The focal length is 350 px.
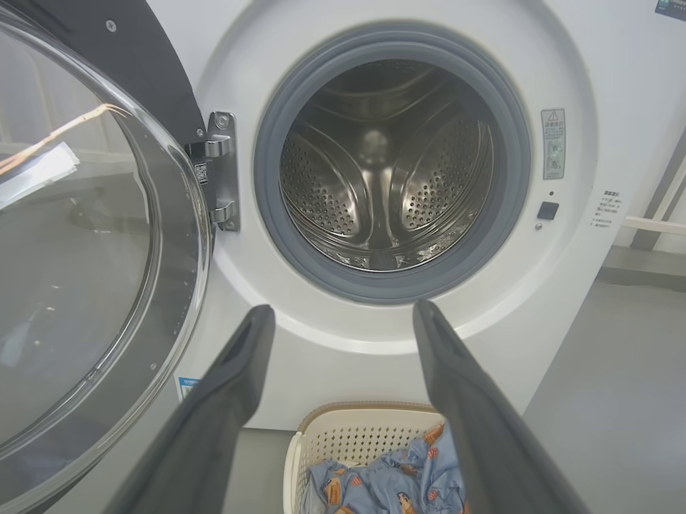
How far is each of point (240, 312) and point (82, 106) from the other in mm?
296

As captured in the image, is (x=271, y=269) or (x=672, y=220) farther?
(x=672, y=220)

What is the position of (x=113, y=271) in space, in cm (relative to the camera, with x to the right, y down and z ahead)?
(-17.8, 1.1, 27.8)

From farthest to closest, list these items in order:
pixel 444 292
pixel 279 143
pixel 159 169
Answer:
pixel 444 292
pixel 279 143
pixel 159 169

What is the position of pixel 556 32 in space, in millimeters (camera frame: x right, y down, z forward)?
(199, -210, 312)

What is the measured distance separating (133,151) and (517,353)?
1.682ft

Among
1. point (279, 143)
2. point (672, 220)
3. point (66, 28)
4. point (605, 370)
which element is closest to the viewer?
point (66, 28)

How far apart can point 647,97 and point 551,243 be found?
0.181 meters

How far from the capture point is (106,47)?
223mm

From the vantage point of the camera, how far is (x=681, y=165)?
106.5 cm

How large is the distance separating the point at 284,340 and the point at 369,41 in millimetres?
371

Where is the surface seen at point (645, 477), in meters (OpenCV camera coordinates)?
(0.522, 0.383, 0.579)

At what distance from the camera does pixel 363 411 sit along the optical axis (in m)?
0.518

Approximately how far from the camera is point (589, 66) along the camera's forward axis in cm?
32.1

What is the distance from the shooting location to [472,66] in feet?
1.105

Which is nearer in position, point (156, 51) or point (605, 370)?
point (156, 51)

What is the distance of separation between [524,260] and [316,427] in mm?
358

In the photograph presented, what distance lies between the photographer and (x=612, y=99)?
1.099 feet

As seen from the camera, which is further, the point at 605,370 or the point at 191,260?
the point at 605,370

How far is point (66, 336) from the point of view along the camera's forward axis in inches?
10.66

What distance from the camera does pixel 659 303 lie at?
111.1 centimetres

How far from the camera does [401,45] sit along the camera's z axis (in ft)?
1.073

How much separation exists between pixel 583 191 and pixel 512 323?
0.618ft
